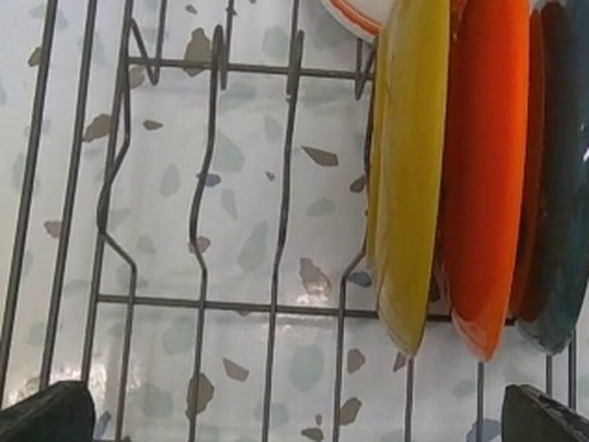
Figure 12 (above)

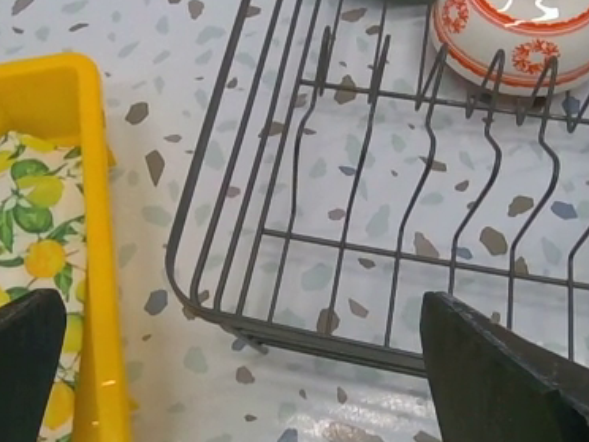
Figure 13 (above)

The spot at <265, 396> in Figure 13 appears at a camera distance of 32.2 cm.
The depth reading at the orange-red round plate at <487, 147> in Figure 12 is 20.5 cm.
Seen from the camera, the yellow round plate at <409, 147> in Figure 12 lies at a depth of 20.4 cm.
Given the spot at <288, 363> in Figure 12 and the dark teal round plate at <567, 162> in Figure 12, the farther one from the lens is the spot at <288, 363> in Figure 12.
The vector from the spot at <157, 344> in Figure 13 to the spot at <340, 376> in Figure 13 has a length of 10.0 cm.
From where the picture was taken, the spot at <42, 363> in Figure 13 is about 13.3 cm away.
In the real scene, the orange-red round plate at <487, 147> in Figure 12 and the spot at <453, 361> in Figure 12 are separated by 14.8 cm, point to point.
